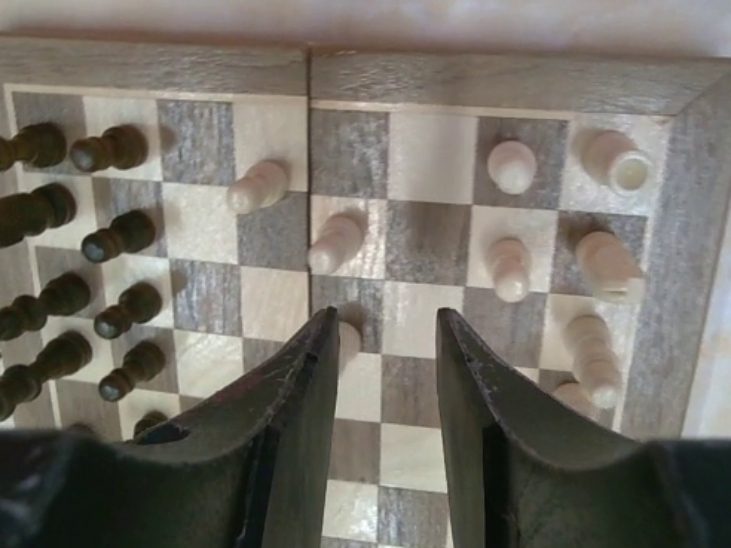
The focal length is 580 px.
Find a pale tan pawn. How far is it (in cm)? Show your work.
Location: (265, 184)
Opposite edges: (246, 175), (270, 204)
Apparent span = √((270 - 246)² + (204 - 175)²) = 38 px
Real span ≈ 1.3 cm
Distance = focal length × real span / apparent span = 580 × 1.3 / 38 = 19.8 cm
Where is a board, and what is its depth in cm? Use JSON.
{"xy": [384, 140], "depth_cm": 20.3}
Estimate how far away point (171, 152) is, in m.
0.22
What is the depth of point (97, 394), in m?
0.25
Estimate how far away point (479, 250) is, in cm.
20.9
